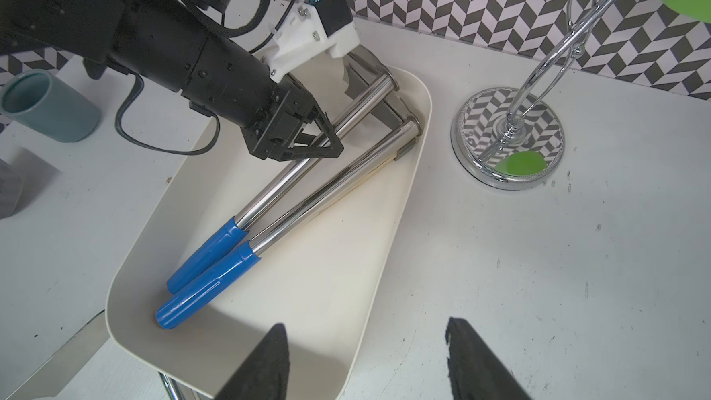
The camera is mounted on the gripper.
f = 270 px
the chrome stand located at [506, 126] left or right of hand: right
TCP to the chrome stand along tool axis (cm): 30.6
